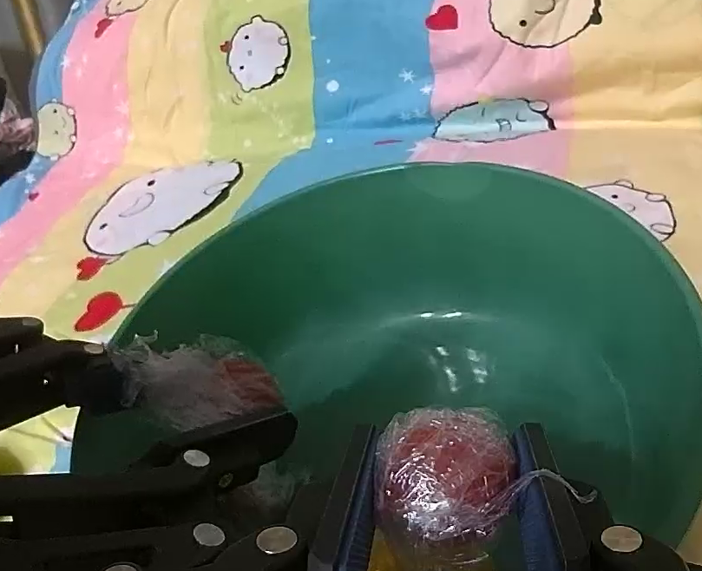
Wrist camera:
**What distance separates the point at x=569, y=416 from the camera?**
About 194 millimeters.

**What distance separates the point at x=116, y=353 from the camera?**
About 160 millimeters.

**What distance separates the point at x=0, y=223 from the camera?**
About 559 millimeters.

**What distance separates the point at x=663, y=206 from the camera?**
About 280 millimeters.

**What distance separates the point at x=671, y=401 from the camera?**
About 141 millimeters.

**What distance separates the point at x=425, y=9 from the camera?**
About 409 millimeters.

